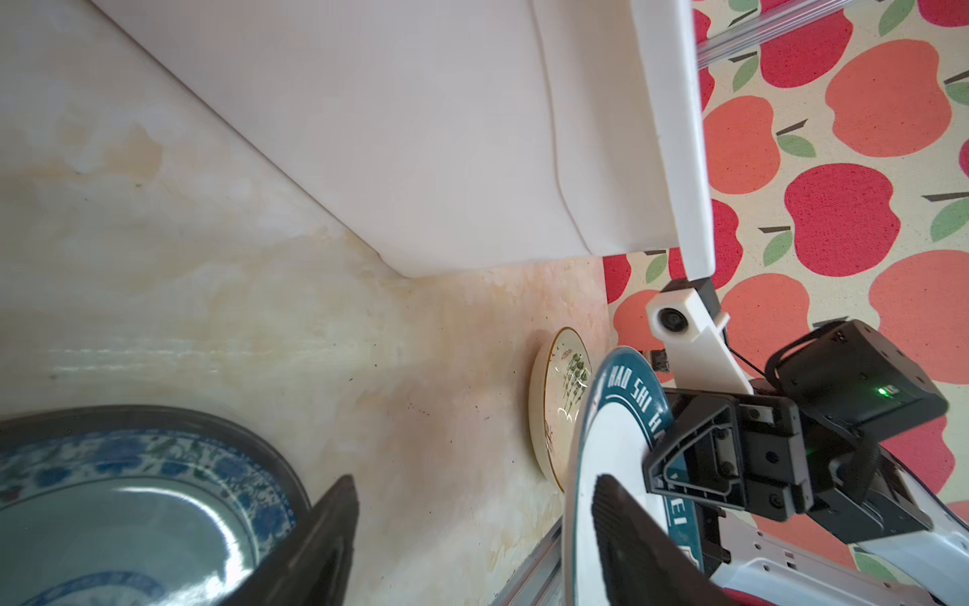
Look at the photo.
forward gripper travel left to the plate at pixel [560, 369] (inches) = 11.6
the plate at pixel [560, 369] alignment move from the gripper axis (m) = right: 0.108; down: 0.192
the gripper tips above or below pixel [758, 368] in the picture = below
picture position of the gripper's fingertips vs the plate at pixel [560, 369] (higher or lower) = lower
